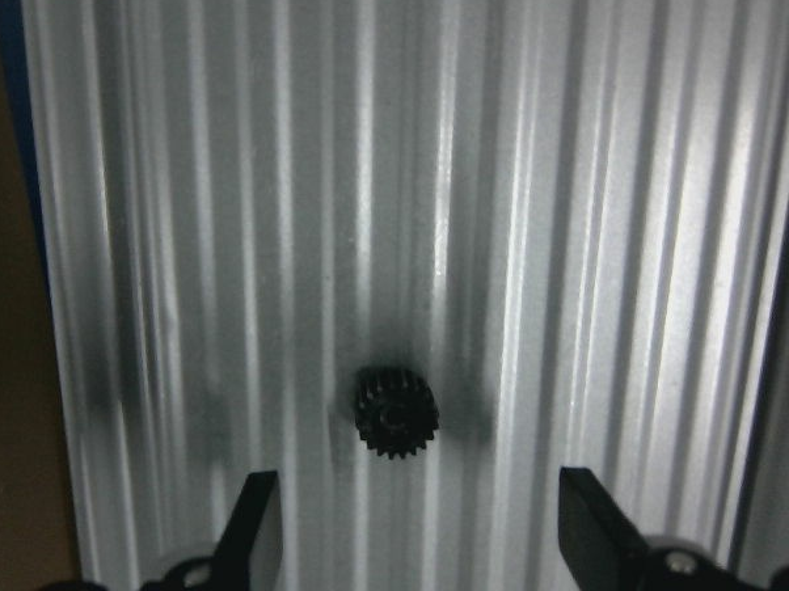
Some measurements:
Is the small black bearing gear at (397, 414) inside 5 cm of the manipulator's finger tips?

Yes

